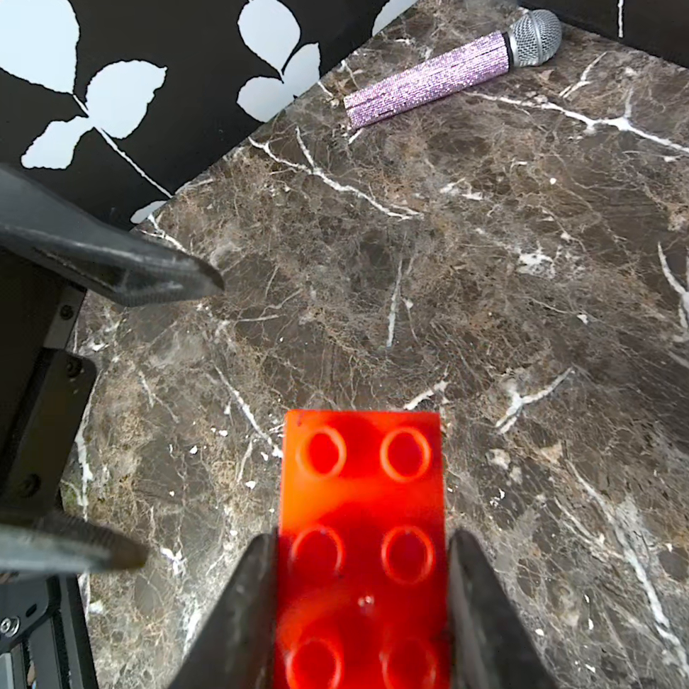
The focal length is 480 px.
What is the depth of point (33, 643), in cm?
38.8
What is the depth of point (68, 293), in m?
0.19
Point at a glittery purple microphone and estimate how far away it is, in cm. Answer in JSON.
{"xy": [528, 44], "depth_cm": 49.3}
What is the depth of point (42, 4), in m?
0.49
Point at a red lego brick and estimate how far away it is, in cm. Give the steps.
Position in the image: (363, 640)
Edge pixels: (279, 554), (446, 556)
Apparent size = √((446 − 279)² + (556 − 554)²) = 167 px
Actual size ≈ 3.1 cm
Distance from the camera = focal length × actual size / apparent size = 480 × 3.1 / 167 = 8.9 cm
